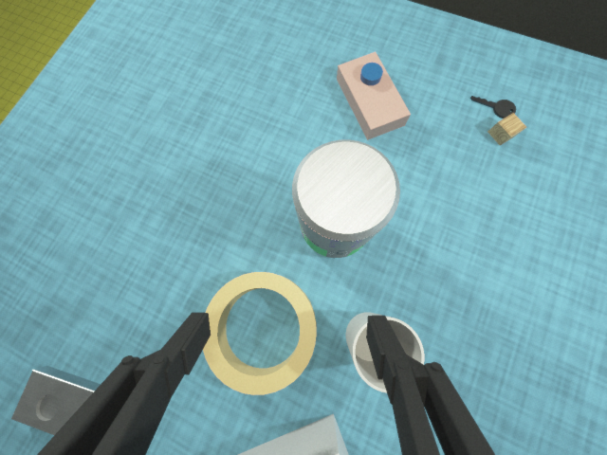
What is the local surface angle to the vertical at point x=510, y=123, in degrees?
89°
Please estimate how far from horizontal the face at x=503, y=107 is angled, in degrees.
0°
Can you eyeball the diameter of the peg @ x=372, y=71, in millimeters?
24 millimetres
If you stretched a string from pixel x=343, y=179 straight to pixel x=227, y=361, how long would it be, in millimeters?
189 millimetres
